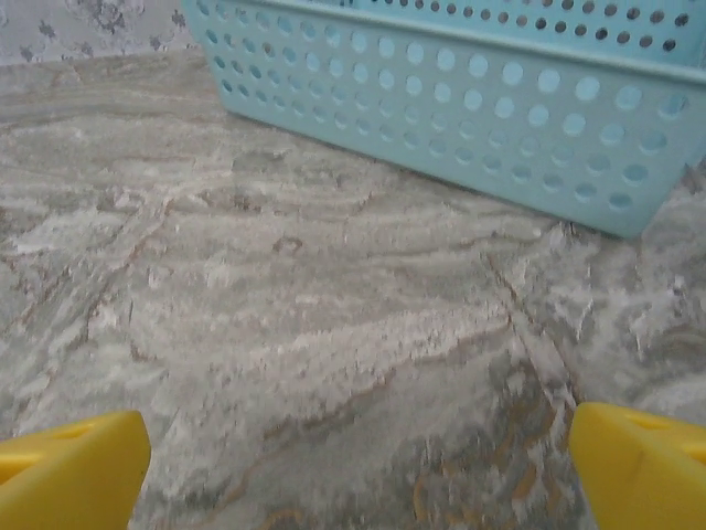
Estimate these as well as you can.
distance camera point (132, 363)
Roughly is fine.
Looks like 17 centimetres.
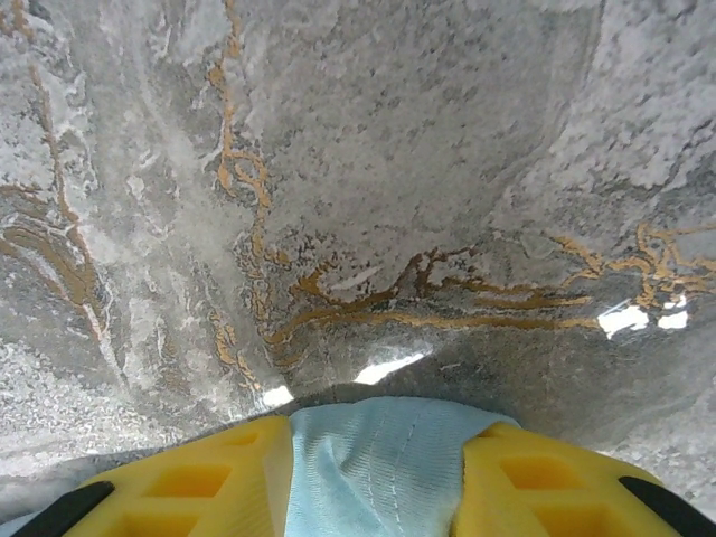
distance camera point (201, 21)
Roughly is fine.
Looks like 7 centimetres.
